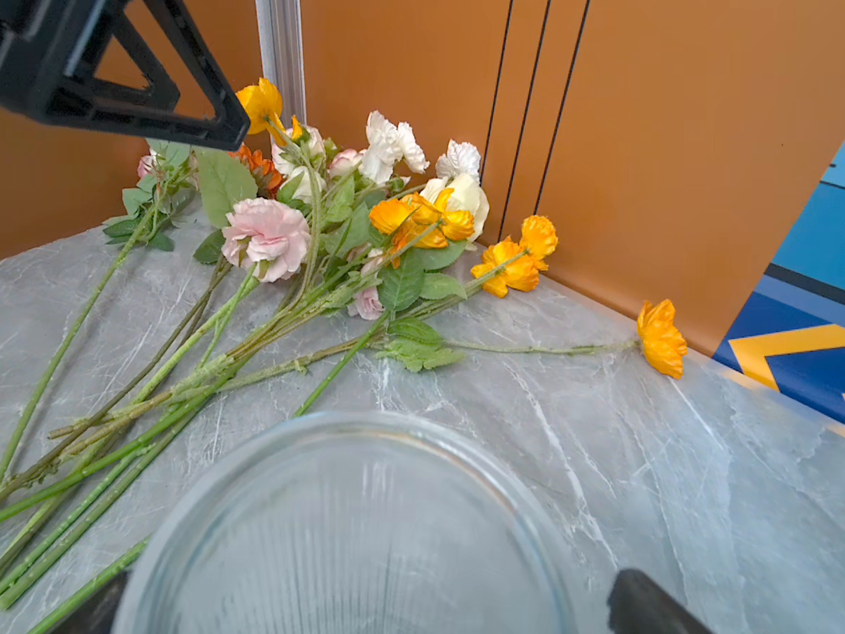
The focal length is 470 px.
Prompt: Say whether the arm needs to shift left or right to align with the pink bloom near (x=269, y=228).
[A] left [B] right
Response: A

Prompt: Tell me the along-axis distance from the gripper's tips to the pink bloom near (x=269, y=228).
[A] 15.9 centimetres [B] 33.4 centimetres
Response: B

